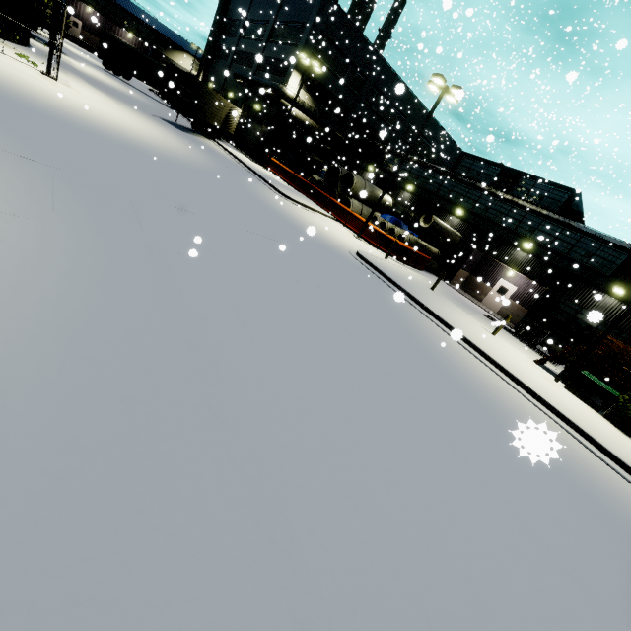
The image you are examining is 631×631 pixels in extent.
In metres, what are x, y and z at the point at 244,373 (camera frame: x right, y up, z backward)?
(-0.96, -0.77, -4.24)

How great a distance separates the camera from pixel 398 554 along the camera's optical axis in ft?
10.2

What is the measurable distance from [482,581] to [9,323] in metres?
5.55

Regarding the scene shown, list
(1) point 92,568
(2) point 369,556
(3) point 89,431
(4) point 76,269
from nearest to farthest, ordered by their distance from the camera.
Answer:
(1) point 92,568 → (3) point 89,431 → (2) point 369,556 → (4) point 76,269

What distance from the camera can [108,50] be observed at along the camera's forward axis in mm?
36344

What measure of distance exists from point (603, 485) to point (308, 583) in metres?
8.37

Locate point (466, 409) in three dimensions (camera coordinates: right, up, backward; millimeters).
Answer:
(3345, -2081, -6973)

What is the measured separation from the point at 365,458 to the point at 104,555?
284 centimetres

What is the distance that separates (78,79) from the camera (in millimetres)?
19312

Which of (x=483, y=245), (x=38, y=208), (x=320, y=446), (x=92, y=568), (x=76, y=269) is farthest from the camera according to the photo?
(x=483, y=245)

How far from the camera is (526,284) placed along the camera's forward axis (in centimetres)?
2434

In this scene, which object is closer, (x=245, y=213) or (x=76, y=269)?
(x=76, y=269)

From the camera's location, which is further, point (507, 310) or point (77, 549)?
point (507, 310)

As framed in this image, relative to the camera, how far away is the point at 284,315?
635 centimetres

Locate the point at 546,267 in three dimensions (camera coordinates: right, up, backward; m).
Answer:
(16.03, 3.32, -21.88)

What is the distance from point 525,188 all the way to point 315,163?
847 inches

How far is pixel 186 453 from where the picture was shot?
291 centimetres

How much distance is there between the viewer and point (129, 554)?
2.12m

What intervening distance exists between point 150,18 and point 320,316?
3339 inches

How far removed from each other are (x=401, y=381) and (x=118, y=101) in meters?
26.1

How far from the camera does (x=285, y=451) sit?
3500 mm

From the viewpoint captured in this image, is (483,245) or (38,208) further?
(483,245)

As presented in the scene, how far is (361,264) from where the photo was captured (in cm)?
1518
